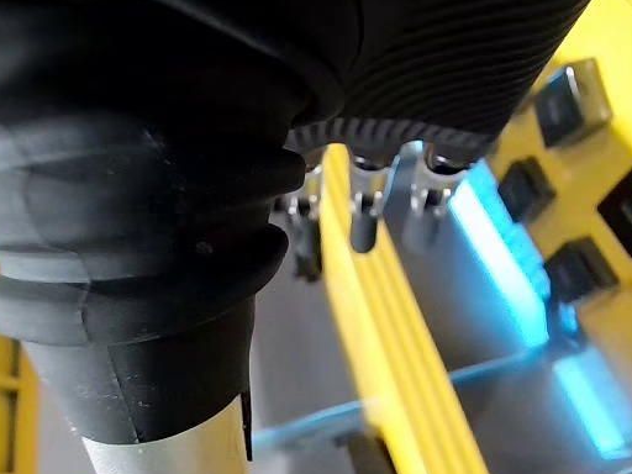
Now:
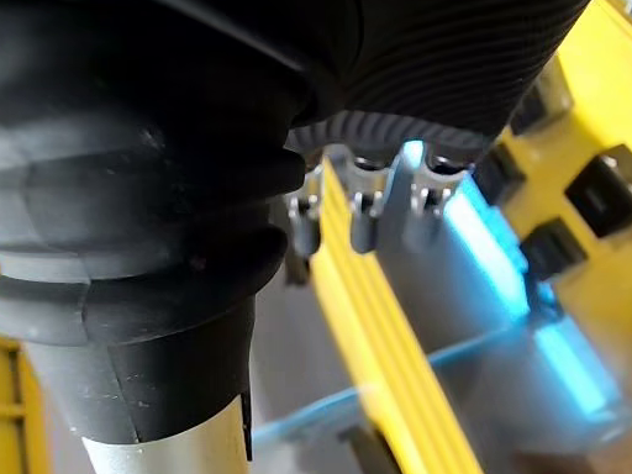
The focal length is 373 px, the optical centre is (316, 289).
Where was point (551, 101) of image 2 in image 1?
[588, 112]
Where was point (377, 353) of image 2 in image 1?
[383, 346]
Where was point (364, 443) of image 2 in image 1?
[362, 448]
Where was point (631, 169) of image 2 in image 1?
out of view
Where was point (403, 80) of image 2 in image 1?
on the gripper
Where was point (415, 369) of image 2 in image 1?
[423, 368]
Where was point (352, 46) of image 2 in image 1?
on the gripper
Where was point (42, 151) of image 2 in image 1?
on the gripper
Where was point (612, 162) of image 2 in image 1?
out of view
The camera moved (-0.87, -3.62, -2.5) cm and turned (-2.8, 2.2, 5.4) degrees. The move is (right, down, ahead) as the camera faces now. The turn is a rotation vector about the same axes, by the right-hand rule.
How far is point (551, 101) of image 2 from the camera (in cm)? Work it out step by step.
Same point in image 1: (588, 112)
Lens distortion: small
Corrected for the turn = (588, 112) rotated by (2.8, -2.2, -5.4) degrees = (555, 70)
Shift in y = 70 − 101 = -31 px
Pixels from centre = 70 − 289 = -219 px
Depth = (focal length × move down − pixels from centre × move ahead) ÷ shift = (373 × (-3.62) − (-219) × (-2.5)) ÷ (-31) = (-1350.26 − 547.5) ÷ (-31) = -1897.76 ÷ (-31) = 61.2 cm
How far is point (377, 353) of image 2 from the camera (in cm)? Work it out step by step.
Same point in image 1: (383, 346)
Lens distortion: small
Corrected for the turn = (383, 346) rotated by (2.8, -2.2, -5.4) degrees = (372, 321)
Shift in y = 321 − 353 = -32 px
Pixels from centre = 321 − 289 = 32 px
Depth = (focal length × move down − pixels from centre × move ahead) ÷ shift = (373 × (-3.62) − 32 × (-2.5)) ÷ (-32) = (-1350.26 − (-80)) ÷ (-32) = -1270.26 ÷ (-32) = 39.7 cm
